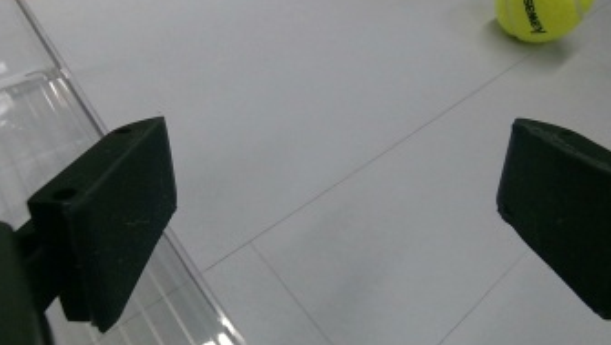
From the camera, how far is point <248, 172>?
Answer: 216 millimetres
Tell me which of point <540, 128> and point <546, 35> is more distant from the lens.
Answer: Point <546, 35>
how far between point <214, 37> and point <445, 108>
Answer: 173 millimetres
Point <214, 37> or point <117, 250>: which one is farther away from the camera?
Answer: Point <214, 37>
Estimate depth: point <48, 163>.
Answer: 216 millimetres
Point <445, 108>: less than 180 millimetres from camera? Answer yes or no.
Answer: No
